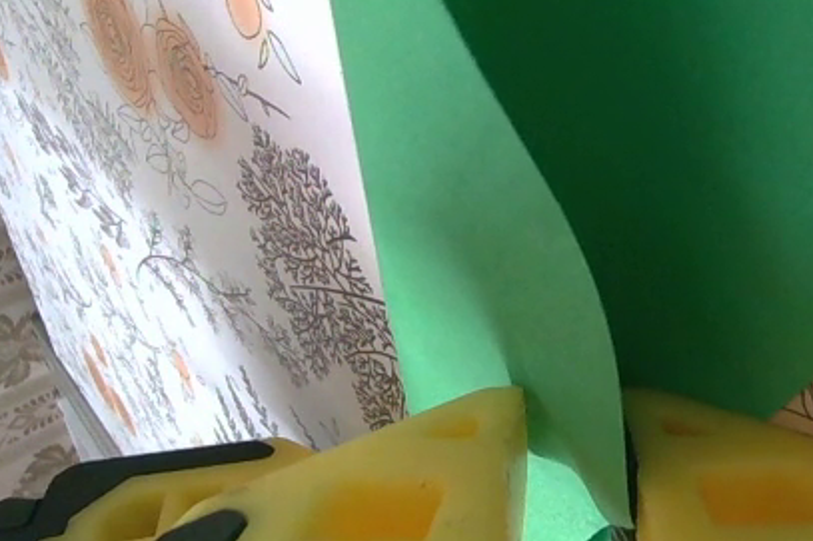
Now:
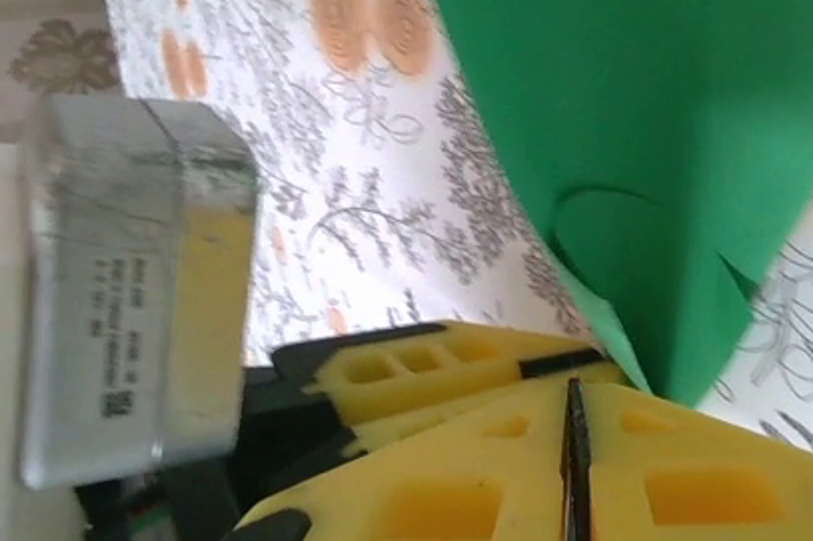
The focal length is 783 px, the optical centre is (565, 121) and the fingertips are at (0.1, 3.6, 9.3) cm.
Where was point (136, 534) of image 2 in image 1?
out of view
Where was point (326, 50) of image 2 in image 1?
[113, 77]
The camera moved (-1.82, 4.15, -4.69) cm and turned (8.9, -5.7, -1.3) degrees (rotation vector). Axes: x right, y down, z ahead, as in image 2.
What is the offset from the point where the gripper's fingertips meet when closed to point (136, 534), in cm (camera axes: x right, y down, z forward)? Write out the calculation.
Match in image 1: out of view, so can't triangulate
Depth by eye ~ 11.8 cm
Right of the camera ~ -6.6 cm
Down from the camera ~ 6.3 cm
Offset = (right, down, depth) - fingertips = (-6.6, 6.3, 11.8) - (0.1, 3.6, 9.3) = (-6.7, 2.7, 2.5) cm
If I closed now, would that point be between the fingertips? no
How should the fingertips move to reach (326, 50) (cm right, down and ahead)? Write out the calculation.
Match in image 1: (113, 77)
Lens distortion: small
With the camera's turn undone = (113, 77) rotated by (-8.9, 5.7, 1.3) degrees = (210, 189)
Parallax in y = 189 - 50 = 139 px
Pixels from centre = 189 - 121 = 68 px
Depth = (focal length * move down - pixels from centre * move ahead) / parallax = (783 * 4.15 - 68 * (-4.69)) / 139 = (3249.45 - (-318.92)) / 139 = 3568.37 / 139 = 25.7 cm
Right of the camera = (x - centre x) * depth / focal length = (326 - 565) * 25.7 / 783 = -7.8 cm
Down from the camera = (y - centre y) * depth / focal length = (50 - 121) * 25.7 / 783 = -2.3 cm
Offset = (right, down, depth) - fingertips = (-7.8, -2.3, 25.7) - (0.1, 3.6, 9.3) = (-7.9, -5.9, 16.4) cm
If I closed now, would that point be between the fingertips? no
